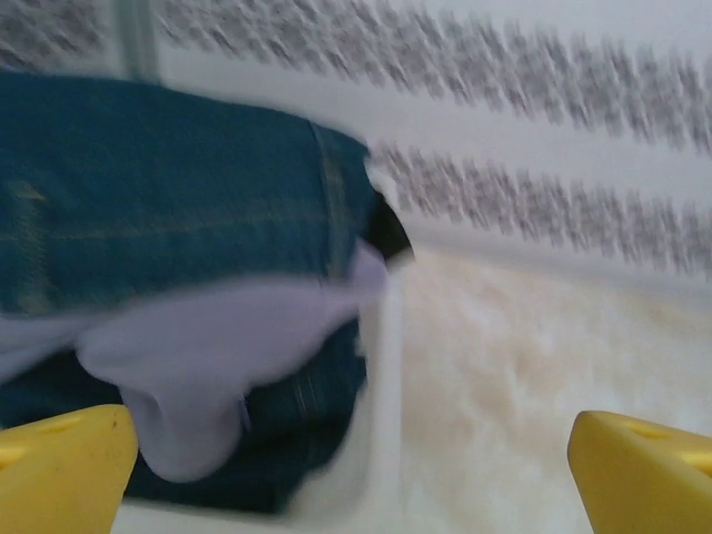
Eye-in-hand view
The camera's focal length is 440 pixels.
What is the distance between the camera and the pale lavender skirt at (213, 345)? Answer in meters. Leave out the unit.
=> 0.213
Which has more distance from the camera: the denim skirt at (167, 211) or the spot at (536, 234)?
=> spot at (536, 234)
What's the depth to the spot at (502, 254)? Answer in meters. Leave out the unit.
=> 0.522
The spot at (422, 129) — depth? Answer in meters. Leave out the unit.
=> 0.460
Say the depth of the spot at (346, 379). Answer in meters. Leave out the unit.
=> 0.236
